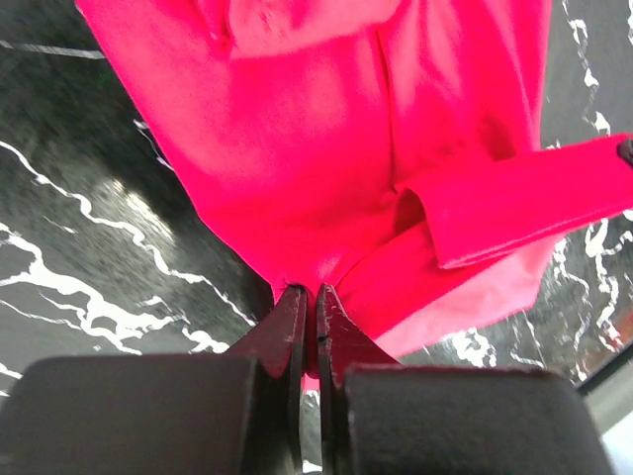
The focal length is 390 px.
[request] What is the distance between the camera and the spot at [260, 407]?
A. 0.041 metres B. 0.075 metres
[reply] A.
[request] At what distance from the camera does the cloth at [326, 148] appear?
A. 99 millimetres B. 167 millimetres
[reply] B.
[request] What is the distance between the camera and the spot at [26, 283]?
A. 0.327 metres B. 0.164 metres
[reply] B.
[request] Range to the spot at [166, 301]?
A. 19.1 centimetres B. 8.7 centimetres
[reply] A.
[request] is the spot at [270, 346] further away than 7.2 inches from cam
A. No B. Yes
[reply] A.
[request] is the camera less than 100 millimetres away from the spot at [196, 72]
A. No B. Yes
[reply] A.
